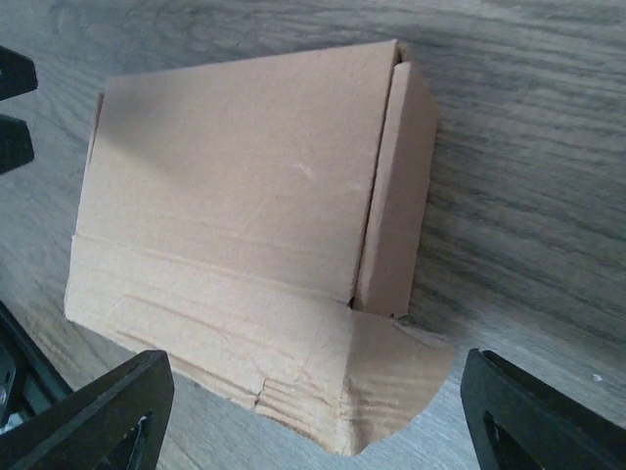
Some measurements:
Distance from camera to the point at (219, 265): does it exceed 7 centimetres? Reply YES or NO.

YES

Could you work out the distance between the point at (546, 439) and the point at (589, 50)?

14 centimetres

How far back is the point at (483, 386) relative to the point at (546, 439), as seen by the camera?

2 centimetres

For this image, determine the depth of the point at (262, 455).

20 centimetres

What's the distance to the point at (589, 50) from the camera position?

14 centimetres

